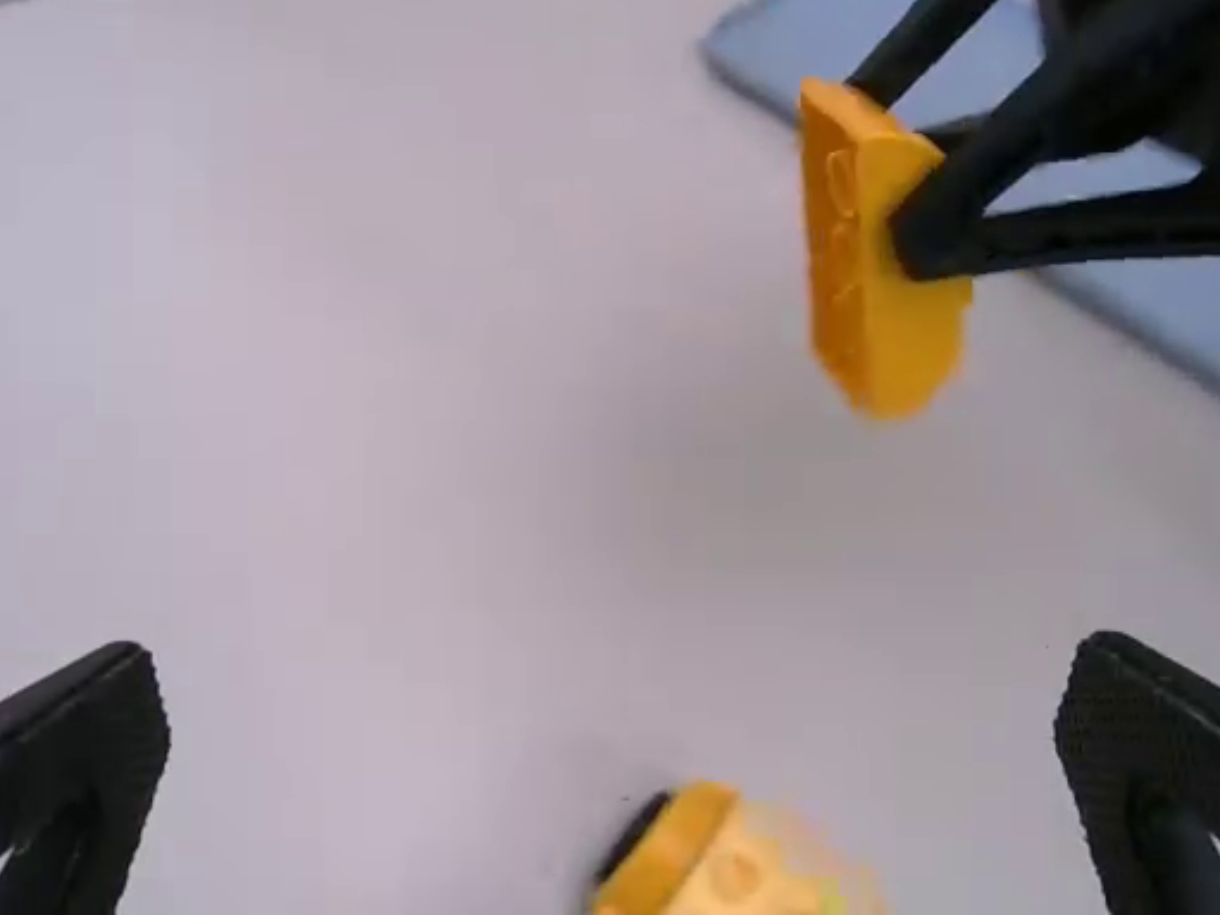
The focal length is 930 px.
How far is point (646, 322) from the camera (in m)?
0.371
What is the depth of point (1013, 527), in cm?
35.7
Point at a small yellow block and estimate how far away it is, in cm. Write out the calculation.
Location: (885, 325)
Edges: (879, 108), (898, 415)
Size in pixels = sqrt((898 - 879)^2 + (415 - 108)^2) = 308 px
Real size ≈ 5.6 cm
Distance = focal length * real size / size in pixels = 930 * 5.6 / 308 = 16.9 cm
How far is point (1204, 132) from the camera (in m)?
0.161
